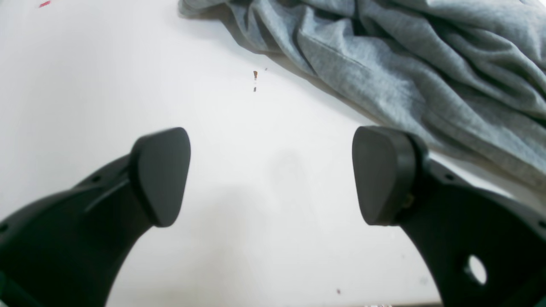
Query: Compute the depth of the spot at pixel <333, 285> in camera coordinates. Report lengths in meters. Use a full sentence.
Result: The camera sees the spot at pixel <333, 285> at a depth of 0.147m.
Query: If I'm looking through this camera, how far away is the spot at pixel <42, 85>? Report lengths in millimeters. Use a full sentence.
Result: Looking through the camera, the spot at pixel <42, 85> is about 220mm away.
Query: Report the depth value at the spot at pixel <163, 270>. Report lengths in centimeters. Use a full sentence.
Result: The distance between the lens and the spot at pixel <163, 270> is 15.6cm.
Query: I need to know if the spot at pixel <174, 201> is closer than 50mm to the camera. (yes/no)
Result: No
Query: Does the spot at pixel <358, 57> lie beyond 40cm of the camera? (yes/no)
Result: No
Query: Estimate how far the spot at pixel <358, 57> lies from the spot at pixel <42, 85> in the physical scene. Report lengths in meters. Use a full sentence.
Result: Taking depth into account, the spot at pixel <42, 85> and the spot at pixel <358, 57> are 0.296m apart.
